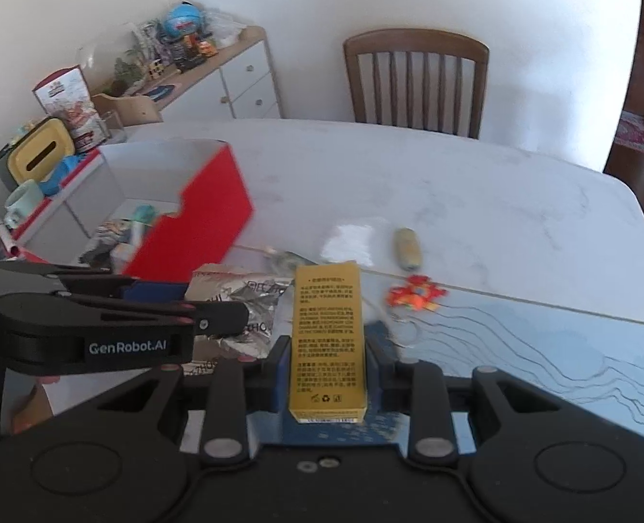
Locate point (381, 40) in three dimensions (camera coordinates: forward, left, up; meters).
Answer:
(0.935, -0.179, 0.674)

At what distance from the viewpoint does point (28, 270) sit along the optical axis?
157 millimetres

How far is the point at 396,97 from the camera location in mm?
1089

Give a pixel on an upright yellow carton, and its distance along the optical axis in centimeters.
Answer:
(328, 342), 13.7 centimeters

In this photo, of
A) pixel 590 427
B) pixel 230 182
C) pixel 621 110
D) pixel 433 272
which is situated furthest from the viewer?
pixel 621 110

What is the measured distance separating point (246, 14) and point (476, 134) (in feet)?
3.028

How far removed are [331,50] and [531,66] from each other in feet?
2.246

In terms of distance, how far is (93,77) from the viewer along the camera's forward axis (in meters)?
0.770

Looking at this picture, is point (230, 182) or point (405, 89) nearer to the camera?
point (230, 182)

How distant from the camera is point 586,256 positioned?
13.22 inches

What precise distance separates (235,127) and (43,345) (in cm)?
61.7

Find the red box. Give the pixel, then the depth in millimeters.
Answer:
[203, 226], 370 millimeters

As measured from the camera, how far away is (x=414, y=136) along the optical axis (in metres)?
0.528

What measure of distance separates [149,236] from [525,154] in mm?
516

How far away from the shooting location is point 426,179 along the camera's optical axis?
45.7 centimetres

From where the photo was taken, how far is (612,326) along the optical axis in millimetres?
276

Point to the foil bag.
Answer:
[260, 300]

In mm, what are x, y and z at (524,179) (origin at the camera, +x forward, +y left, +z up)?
(432, -280, 114)

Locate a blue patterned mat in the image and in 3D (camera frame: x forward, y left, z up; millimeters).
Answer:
[554, 346], at (280, -218, -80)

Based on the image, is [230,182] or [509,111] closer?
[230,182]

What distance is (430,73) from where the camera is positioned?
0.998 m
